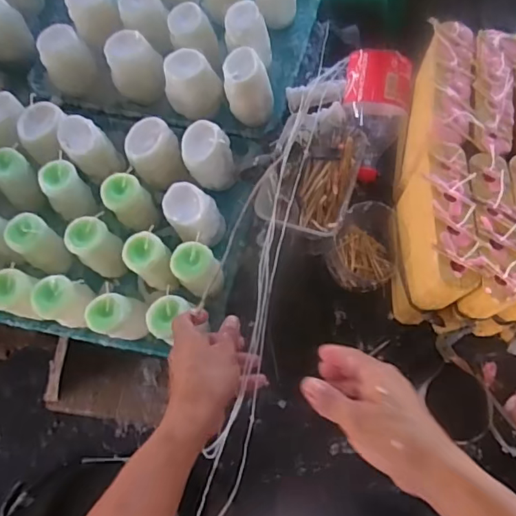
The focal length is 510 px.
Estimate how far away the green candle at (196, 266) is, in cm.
68.6
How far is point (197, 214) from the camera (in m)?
0.680
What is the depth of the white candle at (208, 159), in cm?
75.1
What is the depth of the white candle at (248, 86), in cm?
78.5
